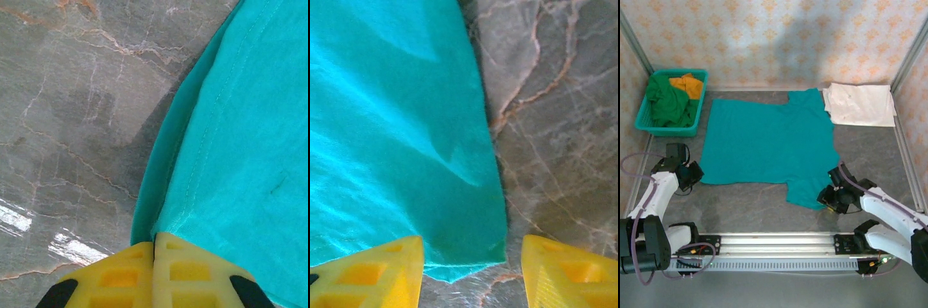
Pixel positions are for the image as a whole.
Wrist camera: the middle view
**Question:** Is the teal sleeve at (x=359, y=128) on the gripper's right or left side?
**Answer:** Left

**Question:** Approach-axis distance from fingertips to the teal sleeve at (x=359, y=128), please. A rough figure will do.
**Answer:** 0.02 m

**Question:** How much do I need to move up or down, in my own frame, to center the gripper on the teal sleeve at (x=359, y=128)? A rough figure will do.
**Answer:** Up: 0.04 m

